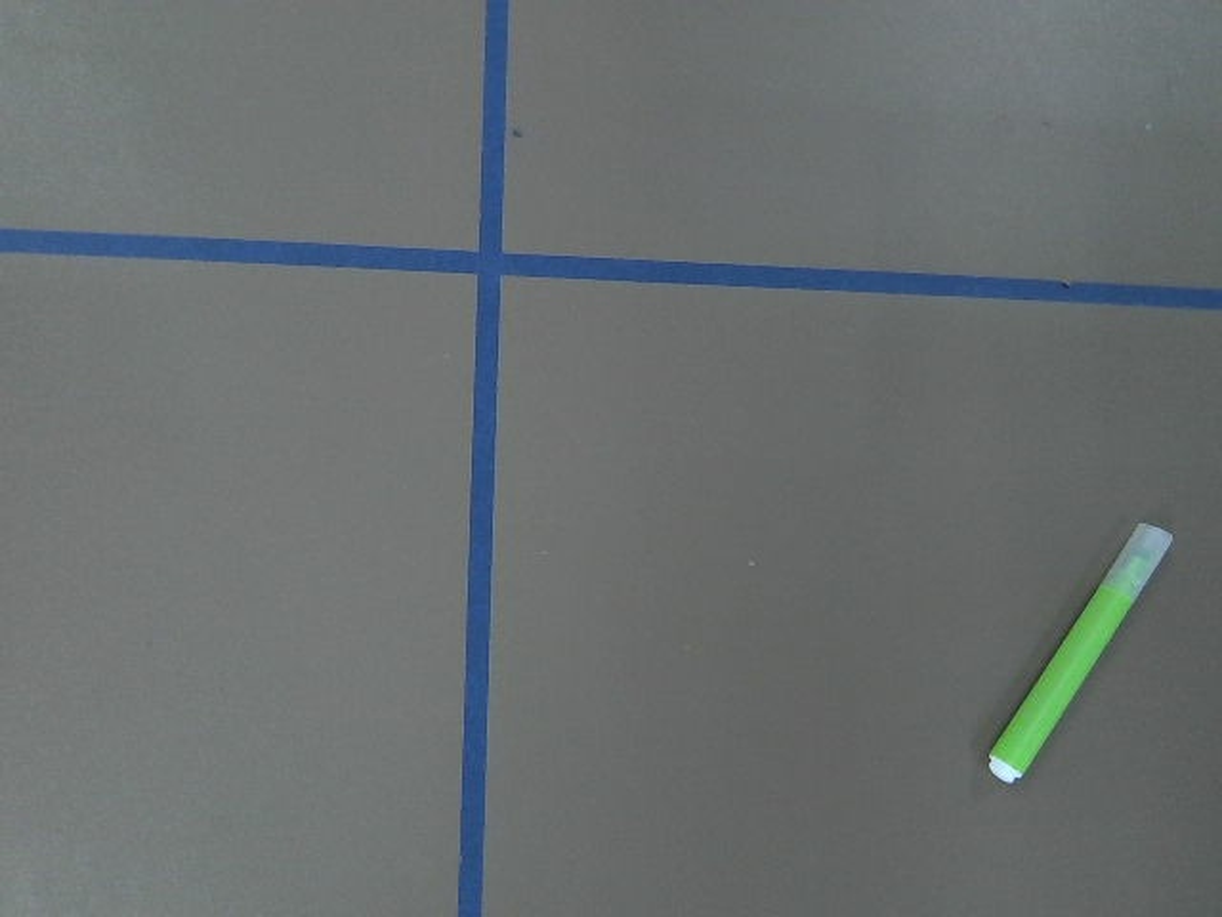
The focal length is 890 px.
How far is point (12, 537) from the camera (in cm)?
36.6
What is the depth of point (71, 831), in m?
0.364
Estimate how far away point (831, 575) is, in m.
0.398
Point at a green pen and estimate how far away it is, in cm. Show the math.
Pixel: (1083, 656)
Opposite edges: (997, 778), (1158, 528)
Span in pixels = √((1158 − 997)² + (778 − 528)²) = 297 px
Physical span ≈ 13.5 cm
Depth = focal length × physical span / span in pixels = 890 × 13.5 / 297 = 40.5 cm
